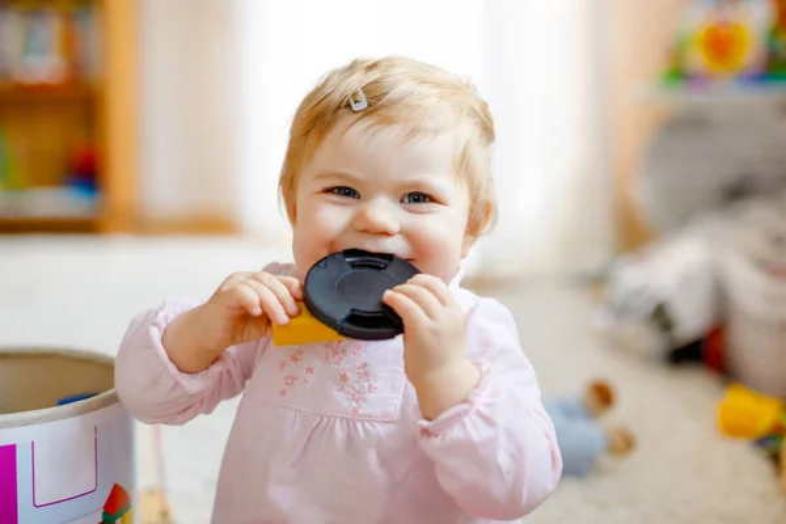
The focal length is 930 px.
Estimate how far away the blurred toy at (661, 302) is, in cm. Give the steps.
Edge pixels: (664, 237), (664, 360)
Real size ≈ 24.0 cm
Size in pixels = 360 - 237 = 123 px
Distance from the camera = focal length · real size / size in pixels = 930 · 24.0 / 123 = 181.5 cm
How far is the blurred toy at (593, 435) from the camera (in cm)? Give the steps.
Edge pixels: (550, 399), (583, 474)
Real size ≈ 11.8 cm
Size in pixels = √((583 - 550)² + (474 - 399)²) = 82 px
Distance from the camera = focal length · real size / size in pixels = 930 · 11.8 / 82 = 133.8 cm
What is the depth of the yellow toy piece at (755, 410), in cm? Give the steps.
Edge pixels: (716, 410), (785, 410)
Real size ≈ 10.4 cm
Size in pixels = 785 - 716 = 69 px
Distance from the camera = focal length · real size / size in pixels = 930 · 10.4 / 69 = 140.2 cm
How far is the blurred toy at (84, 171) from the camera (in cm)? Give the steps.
Edge pixels: (86, 142), (85, 193)
Real size ≈ 17.3 cm
Size in pixels = √((86 - 85)² + (193 - 142)²) = 51 px
Distance from the camera = focal length · real size / size in pixels = 930 · 17.3 / 51 = 315.5 cm
